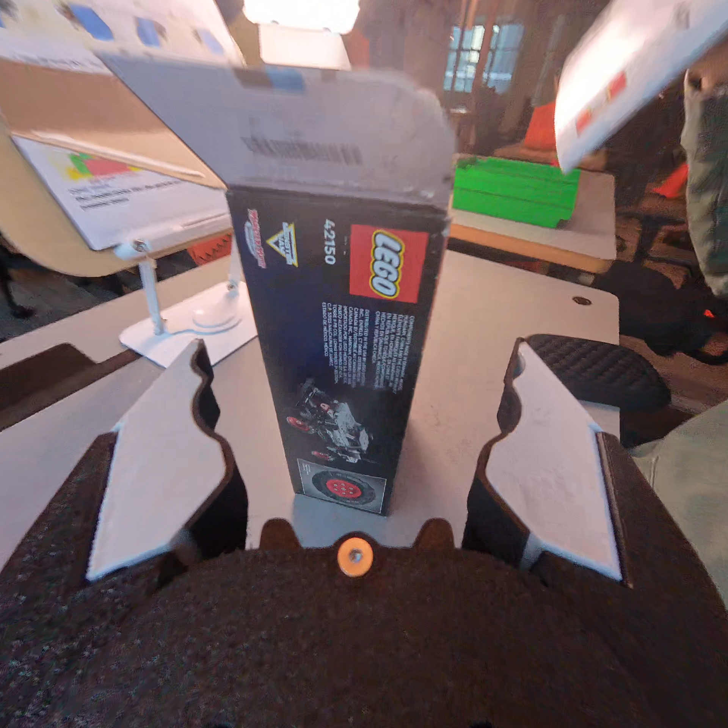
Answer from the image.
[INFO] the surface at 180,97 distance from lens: 7cm
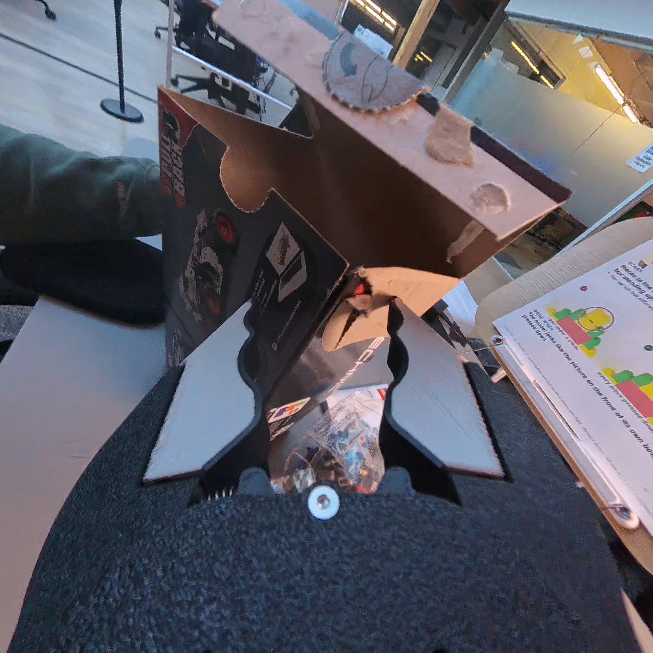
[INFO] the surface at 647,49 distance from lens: 292cm
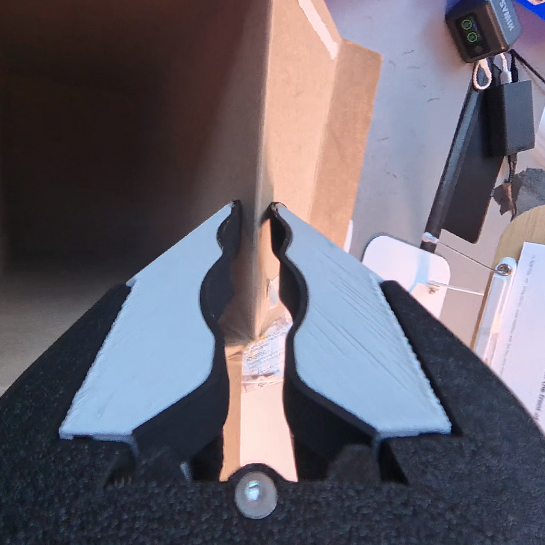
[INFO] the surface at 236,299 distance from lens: 15cm
